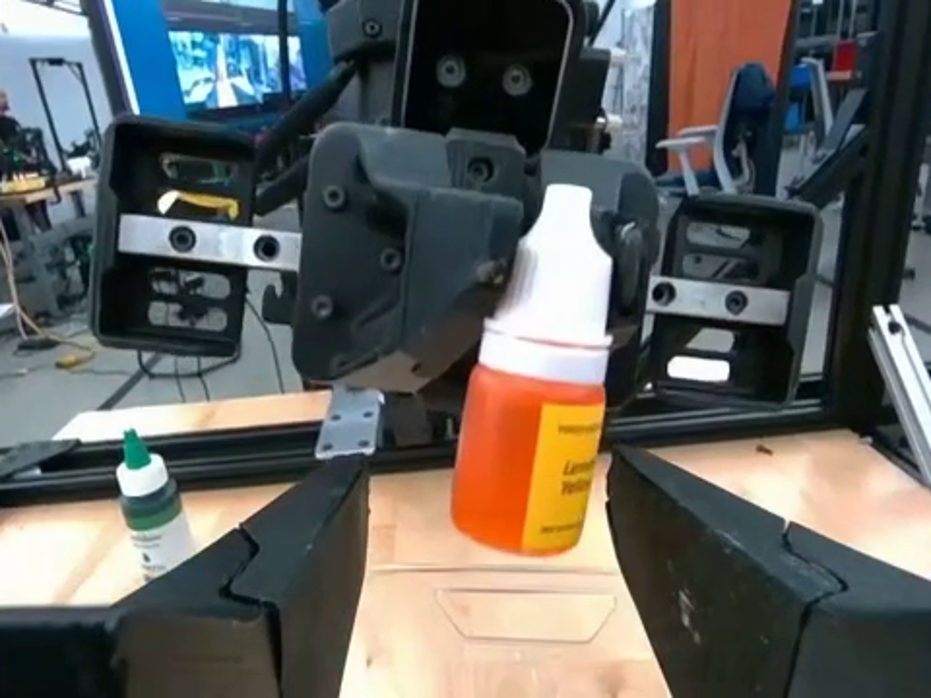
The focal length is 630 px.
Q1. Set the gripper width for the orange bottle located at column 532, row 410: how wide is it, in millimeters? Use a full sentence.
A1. The orange bottle located at column 532, row 410 measures 15 mm across.

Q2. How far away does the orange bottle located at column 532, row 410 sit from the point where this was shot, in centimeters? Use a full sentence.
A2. The orange bottle located at column 532, row 410 lies at roughly 7.5 cm from the camera.

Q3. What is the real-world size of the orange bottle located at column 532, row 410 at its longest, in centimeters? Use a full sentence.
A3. The physical length of the orange bottle located at column 532, row 410 comes to roughly 4.6 cm.

